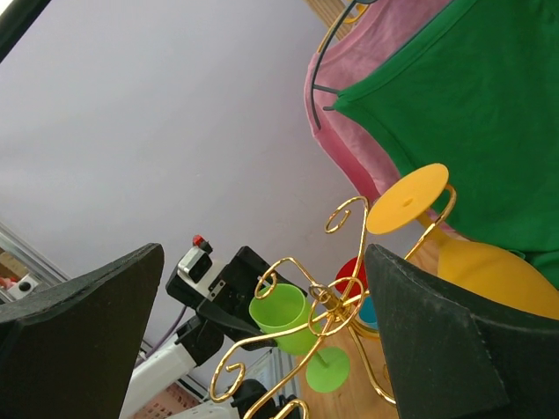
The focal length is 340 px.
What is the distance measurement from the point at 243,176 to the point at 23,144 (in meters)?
0.503

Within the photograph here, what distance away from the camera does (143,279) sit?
0.426 feet

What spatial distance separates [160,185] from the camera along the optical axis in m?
0.809

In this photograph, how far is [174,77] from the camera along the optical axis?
75.0cm

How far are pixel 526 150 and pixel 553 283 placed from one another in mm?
194

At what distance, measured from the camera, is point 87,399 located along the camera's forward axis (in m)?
0.092

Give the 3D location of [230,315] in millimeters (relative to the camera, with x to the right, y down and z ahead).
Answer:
(-69, 149, 480)

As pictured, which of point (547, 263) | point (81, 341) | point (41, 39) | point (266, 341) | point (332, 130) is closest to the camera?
point (81, 341)

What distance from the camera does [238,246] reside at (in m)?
0.861

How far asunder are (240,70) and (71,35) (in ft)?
1.188

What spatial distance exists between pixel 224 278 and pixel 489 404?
47.0 centimetres

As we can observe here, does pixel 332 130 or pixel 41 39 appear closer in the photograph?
pixel 332 130

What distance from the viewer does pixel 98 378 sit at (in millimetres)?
98

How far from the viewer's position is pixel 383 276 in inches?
4.97

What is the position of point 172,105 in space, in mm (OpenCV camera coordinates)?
(-240, -235, 765)

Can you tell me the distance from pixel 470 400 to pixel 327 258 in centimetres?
82.1

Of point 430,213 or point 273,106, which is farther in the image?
point 273,106

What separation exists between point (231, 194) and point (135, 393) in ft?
1.490

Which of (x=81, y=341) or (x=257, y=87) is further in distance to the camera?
(x=257, y=87)

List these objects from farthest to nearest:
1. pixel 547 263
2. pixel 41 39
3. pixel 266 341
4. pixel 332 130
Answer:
pixel 41 39, pixel 332 130, pixel 547 263, pixel 266 341

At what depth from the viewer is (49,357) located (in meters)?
0.077

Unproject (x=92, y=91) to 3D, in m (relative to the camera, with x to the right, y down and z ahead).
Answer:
(-0.412, -0.260, 0.746)

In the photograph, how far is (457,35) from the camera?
0.423 meters
